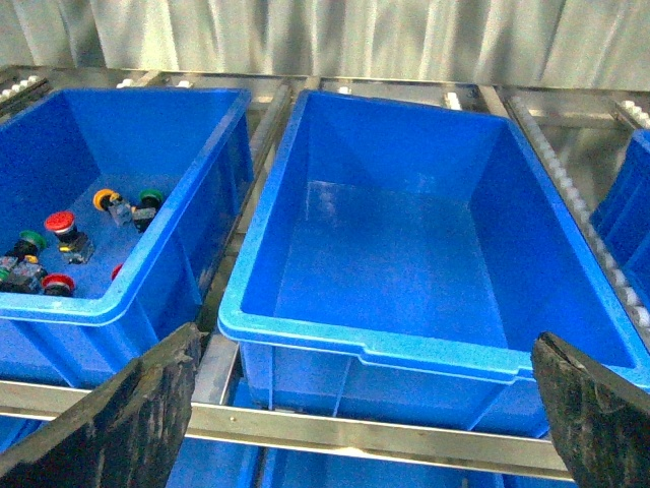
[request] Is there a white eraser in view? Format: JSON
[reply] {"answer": false}
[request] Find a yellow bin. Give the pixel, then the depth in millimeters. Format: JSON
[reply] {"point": null, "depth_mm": null}
